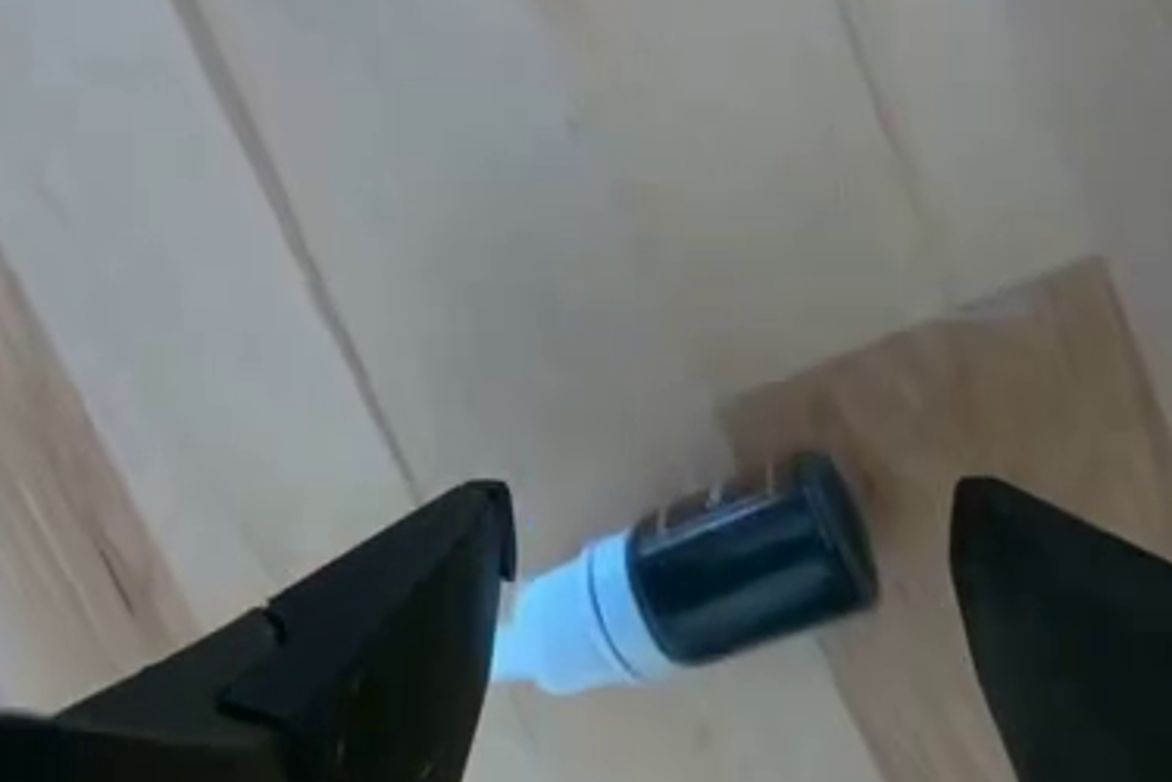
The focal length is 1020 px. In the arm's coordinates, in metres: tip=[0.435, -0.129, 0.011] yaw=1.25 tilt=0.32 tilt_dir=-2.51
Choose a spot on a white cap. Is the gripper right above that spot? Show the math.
White cap: at (567, 627)
Going straight down, the gripper lands at: (742, 515)
Offset right in the picture: about -0.023 m
Offset up in the picture: about -0.017 m
Picture right, in the arm's axes = (cos(yaw), sin(yaw)) = (cos(1.25), sin(1.25)) = (0.315, 0.949)
Picture up, in the arm's axes = (-sin(yaw), cos(yaw)) = (-0.949, 0.315)
Move = offset right * picture right + offset up * picture up = -0.023 * (0.315, 0.949) + (-0.017) * (-0.949, 0.315) = (0.009, -0.027) m
Goal = tip + move = (0.435, -0.129) + (0.009, -0.027) = (0.444, -0.156) m
Length of the move = sqrt(0.009^2 + (-0.027)^2) = 0.028 m
Lined up (within 0.02 m)? 0.028 >= 0.02, so no
